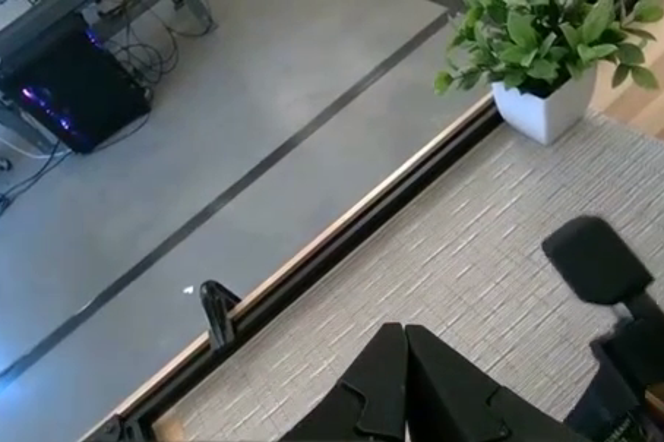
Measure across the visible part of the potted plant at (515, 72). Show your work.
True size ≈ 17.4 cm
Edges: (440, 72), (651, 72)
Size in the image = 651 - 440 = 211 px
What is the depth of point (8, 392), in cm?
182.9
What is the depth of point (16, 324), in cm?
202.9
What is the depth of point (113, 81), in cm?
240.1
